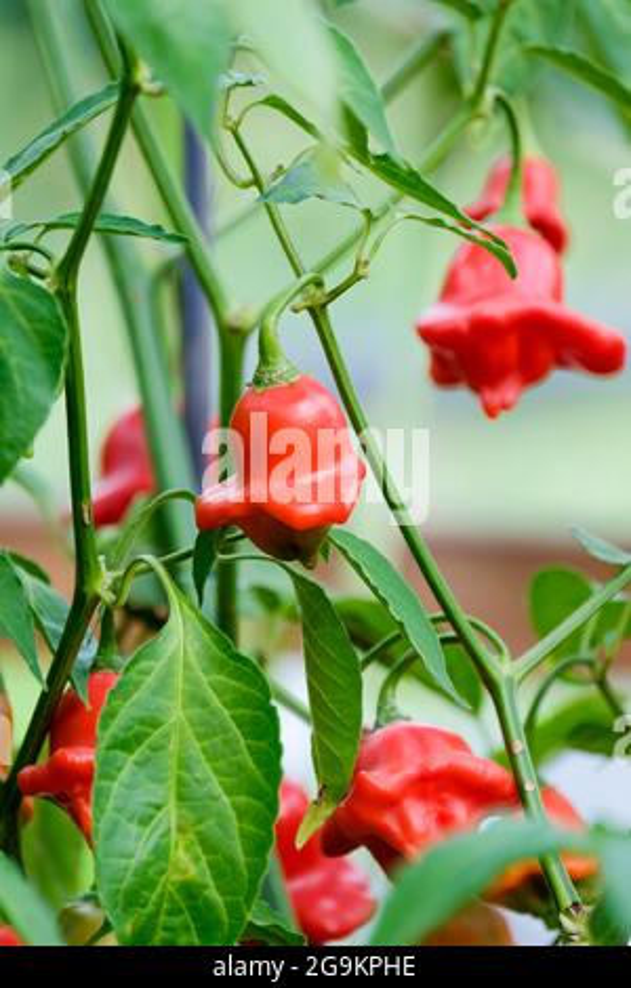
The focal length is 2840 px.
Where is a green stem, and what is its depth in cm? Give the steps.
Position in the image: (438, 589)
Edge pixels: (268, 204), (571, 904)
Size in the image = √((571 − 268)² + (904 − 204)²) = 763 px
True size ≈ 22.8 cm
Depth = focal length × true size / size in the image = 2840 × 22.8 / 763 = 84.9 cm
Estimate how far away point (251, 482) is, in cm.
83.5
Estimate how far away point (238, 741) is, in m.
0.80
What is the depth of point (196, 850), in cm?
78.7
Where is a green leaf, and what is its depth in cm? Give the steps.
Position in the image: (184, 787)
Edge pixels: (175, 942), (188, 602)
Size in the image = √((188 − 175)² + (942 − 602)²) = 340 px
True size ≈ 9.5 cm
Depth = focal length × true size / size in the image = 2840 × 9.5 / 340 = 79.4 cm
